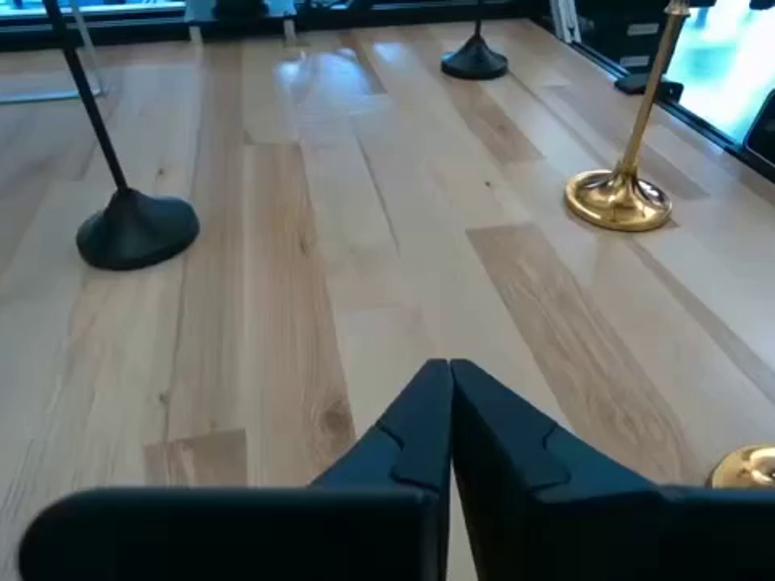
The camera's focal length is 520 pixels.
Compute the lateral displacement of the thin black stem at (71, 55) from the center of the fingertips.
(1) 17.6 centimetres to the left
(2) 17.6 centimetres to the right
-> 1
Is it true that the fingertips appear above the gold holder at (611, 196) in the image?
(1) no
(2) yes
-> 1
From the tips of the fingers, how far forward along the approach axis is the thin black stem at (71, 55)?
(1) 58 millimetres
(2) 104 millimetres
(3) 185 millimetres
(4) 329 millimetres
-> 3
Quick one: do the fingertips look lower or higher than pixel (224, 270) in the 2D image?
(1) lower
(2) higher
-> 1
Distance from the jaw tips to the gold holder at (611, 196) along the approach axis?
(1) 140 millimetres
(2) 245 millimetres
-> 2
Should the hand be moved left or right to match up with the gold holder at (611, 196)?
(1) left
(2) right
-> 2
